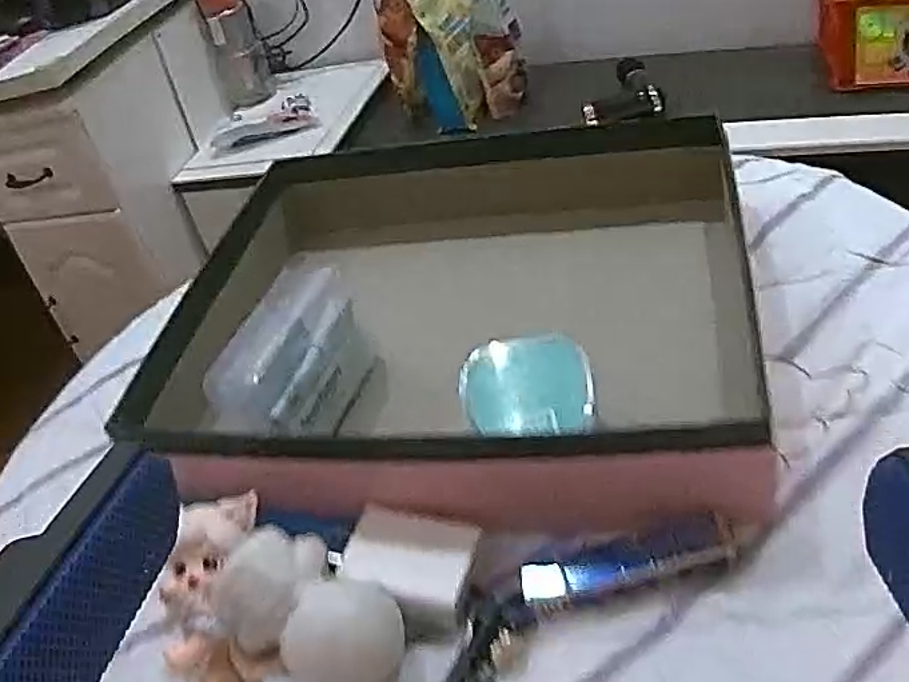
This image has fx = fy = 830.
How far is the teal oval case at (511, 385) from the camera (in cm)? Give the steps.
Actual size: about 5.6 cm
Edges: (458, 388), (594, 382)
Size in pixels = sqrt((594 - 458)^2 + (388 - 382)^2) = 136 px
Depth = focal length * actual size / size in pixels = 830 * 5.6 / 136 = 34.2 cm
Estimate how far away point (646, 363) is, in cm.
37.7
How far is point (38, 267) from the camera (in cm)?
128.4
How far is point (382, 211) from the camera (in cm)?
51.3
